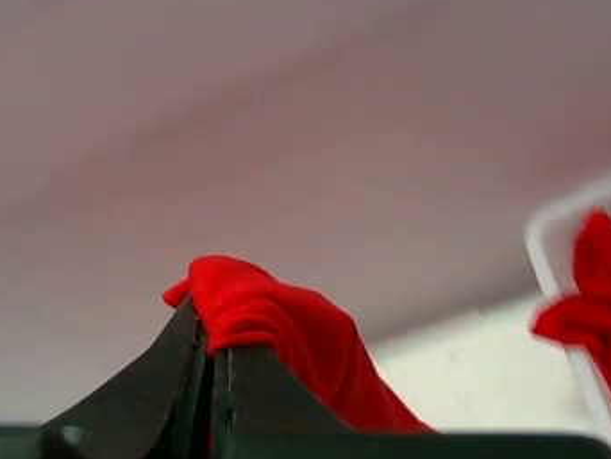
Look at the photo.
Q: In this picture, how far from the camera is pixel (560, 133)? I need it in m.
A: about 0.658 m
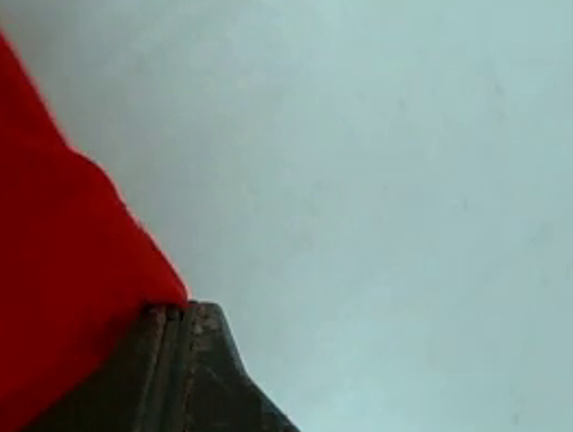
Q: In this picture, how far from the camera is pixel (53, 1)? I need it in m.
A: about 0.158 m
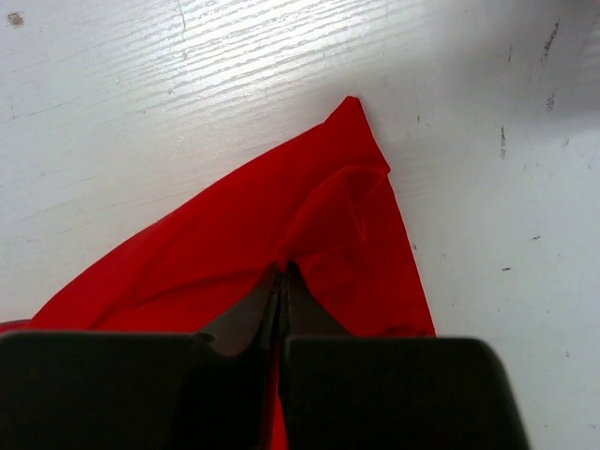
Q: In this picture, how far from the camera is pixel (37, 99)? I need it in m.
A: about 0.176 m
